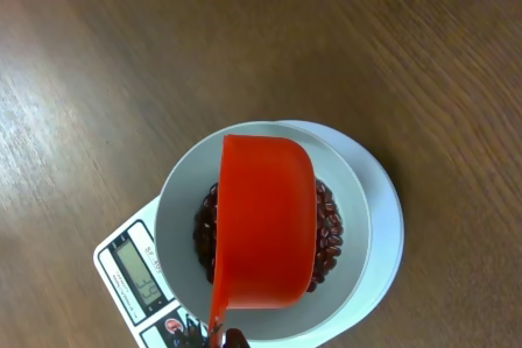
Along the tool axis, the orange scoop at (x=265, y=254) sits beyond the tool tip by 0.013 m.
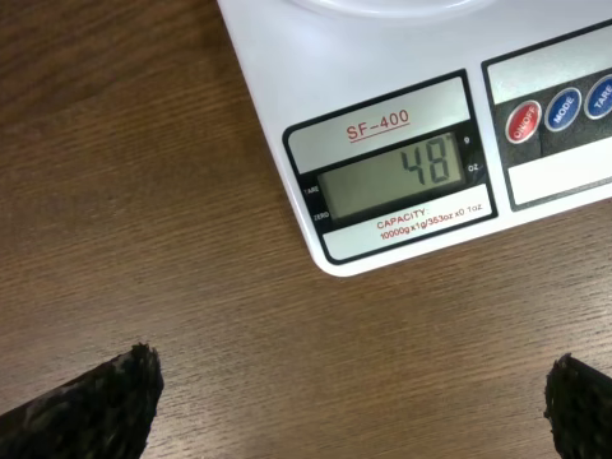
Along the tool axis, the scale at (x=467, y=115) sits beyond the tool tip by 0.080 m.
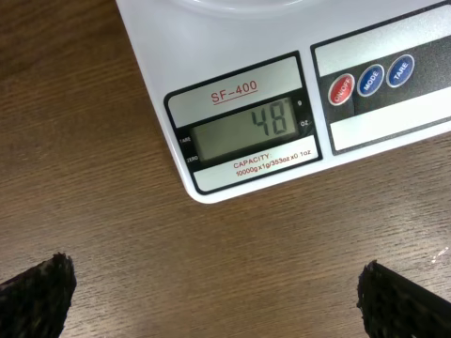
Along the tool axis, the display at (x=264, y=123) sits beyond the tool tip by 0.077 m.
